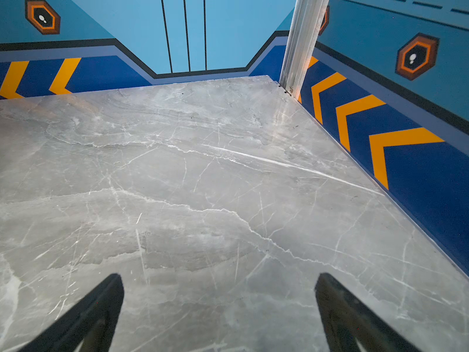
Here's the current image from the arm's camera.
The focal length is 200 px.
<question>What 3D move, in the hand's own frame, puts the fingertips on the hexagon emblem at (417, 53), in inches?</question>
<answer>right 9.6 inches; up 3.9 inches; forward 8.2 inches</answer>
